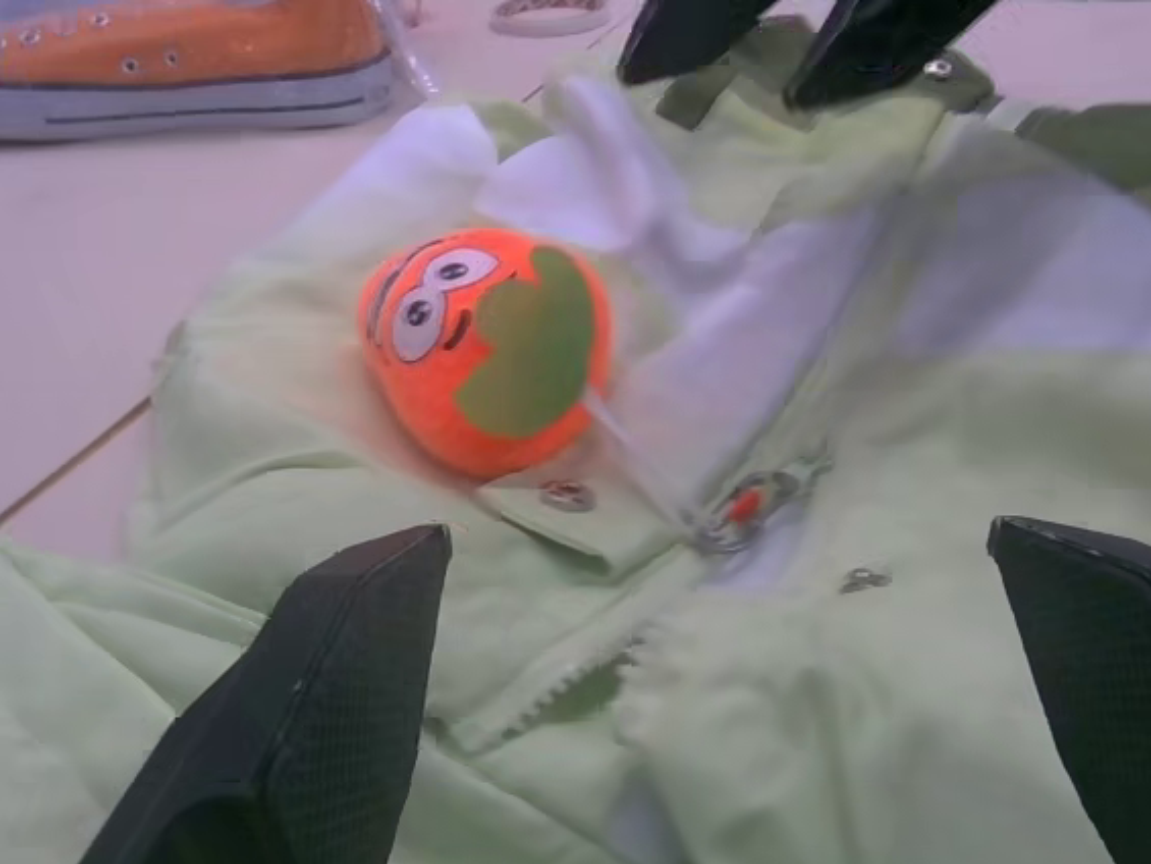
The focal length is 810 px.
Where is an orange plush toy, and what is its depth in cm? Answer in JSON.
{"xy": [483, 325], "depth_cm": 18.9}
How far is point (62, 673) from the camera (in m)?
0.139
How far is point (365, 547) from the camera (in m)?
0.091
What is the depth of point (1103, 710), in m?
0.078
